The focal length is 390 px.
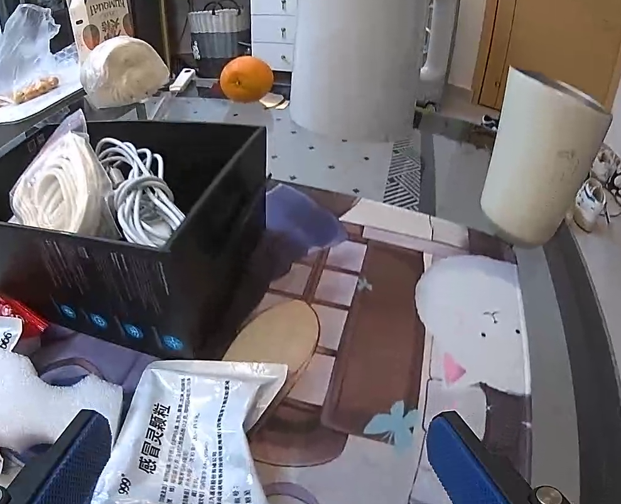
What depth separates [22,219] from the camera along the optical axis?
0.597 ft

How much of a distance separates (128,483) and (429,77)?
1.610 ft

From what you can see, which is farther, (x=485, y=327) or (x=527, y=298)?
(x=527, y=298)

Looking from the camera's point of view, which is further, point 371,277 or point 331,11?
point 331,11

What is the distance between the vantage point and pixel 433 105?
178.0 cm

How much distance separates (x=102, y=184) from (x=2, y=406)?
0.125m

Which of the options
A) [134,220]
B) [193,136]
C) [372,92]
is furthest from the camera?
[372,92]

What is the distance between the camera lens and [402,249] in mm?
256

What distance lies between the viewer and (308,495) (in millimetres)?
132

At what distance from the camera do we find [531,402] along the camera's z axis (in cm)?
17.3

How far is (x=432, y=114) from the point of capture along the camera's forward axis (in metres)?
0.505

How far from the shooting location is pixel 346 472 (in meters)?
0.141

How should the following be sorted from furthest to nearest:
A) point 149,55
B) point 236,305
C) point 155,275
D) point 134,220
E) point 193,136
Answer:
point 149,55, point 193,136, point 236,305, point 134,220, point 155,275

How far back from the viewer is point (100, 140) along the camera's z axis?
9.25 inches

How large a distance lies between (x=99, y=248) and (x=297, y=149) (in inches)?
10.46

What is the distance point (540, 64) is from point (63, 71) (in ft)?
7.840

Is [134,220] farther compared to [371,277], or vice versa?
[371,277]

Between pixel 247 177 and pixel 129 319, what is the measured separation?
0.301ft

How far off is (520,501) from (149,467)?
124 millimetres

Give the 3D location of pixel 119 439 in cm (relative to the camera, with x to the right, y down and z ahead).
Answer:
(-7.4, 7.2, 12.4)

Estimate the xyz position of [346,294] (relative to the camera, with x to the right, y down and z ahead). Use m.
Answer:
(0.021, 0.024, 0.220)

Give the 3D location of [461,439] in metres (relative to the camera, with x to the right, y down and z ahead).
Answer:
(0.042, 0.048, 0.089)

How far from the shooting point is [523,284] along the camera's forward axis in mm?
244
